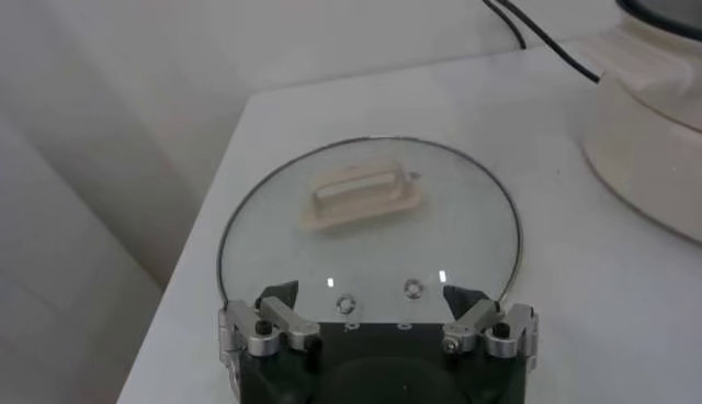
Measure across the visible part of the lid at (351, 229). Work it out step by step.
Real span: about 28.5 cm
Endpoints: (225, 229), (520, 229)
Span in the image = 520 - 225 = 295 px
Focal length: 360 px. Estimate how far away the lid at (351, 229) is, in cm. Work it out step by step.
Distance from the camera = focal length * real span / span in the image = 360 * 28.5 / 295 = 34.8 cm
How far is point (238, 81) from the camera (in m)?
0.594
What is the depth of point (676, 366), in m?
0.224
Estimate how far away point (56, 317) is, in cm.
52.5
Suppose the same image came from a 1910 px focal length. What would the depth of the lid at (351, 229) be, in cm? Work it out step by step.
Distance from the camera = focal length * real span / span in the image = 1910 * 28.5 / 295 = 184.5 cm
